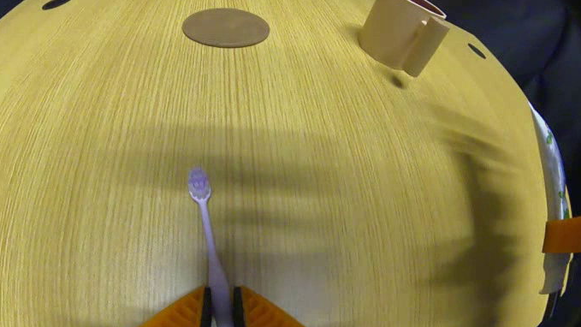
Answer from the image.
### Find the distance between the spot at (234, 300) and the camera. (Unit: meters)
~0.119 meters

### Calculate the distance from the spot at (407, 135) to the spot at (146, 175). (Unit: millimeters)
~211 millimeters

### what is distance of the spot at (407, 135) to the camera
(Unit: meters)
~0.228 meters

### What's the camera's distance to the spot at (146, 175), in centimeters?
~14.9 centimeters

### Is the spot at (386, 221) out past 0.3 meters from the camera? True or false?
false

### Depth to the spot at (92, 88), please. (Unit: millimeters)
~172 millimeters

